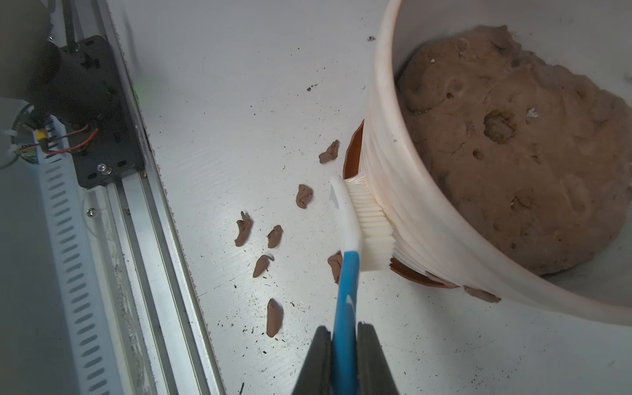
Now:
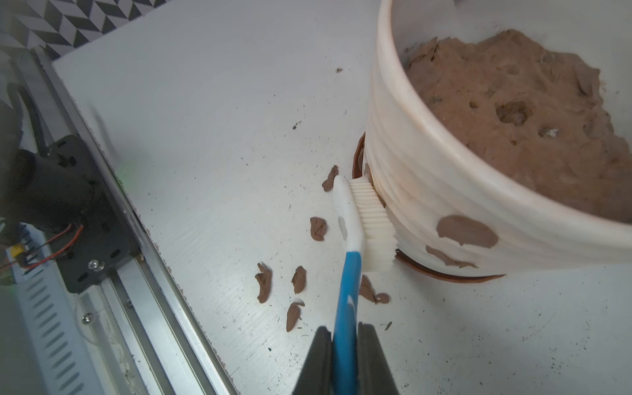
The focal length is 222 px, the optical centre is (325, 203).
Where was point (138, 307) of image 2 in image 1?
[134, 216]
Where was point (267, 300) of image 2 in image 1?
[242, 245]
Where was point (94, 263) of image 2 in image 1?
[102, 166]
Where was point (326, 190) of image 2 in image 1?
[321, 162]
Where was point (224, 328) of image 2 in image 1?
[201, 256]
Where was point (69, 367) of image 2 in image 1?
[72, 248]
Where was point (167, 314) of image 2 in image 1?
[157, 230]
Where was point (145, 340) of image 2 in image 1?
[135, 245]
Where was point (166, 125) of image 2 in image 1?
[187, 52]
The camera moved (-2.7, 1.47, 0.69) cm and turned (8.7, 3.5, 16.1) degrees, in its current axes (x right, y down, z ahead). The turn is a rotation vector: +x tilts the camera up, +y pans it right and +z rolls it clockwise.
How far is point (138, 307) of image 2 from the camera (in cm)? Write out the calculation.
In image 1: (134, 216)
Lens distortion: small
With the camera's turn undone = (134, 216) rotated by (-8.7, -3.5, -16.1) degrees = (118, 312)
Parallax in x = 118 - 138 = -20 px
Pixels from centre = 118 - 325 = -207 px
Depth = (focal length * move right - pixels from centre * move ahead) / parallax = (222 * (-2.7) - (-207) * 0.69) / (-20) = (-599.4 - (-142.83)) / (-20) = -456.57 / (-20) = 22.8 cm
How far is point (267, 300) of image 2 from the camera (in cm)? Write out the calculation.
In image 1: (242, 245)
Lens distortion: small
With the camera's turn undone = (242, 245) rotated by (-8.7, -3.5, -16.1) degrees = (243, 308)
Parallax in x = 243 - 267 = -24 px
Pixels from centre = 243 - 325 = -82 px
Depth = (focal length * move right - pixels from centre * move ahead) / parallax = (222 * (-2.7) - (-82) * 0.69) / (-24) = (-599.4 - (-56.58)) / (-24) = -542.82 / (-24) = 22.6 cm
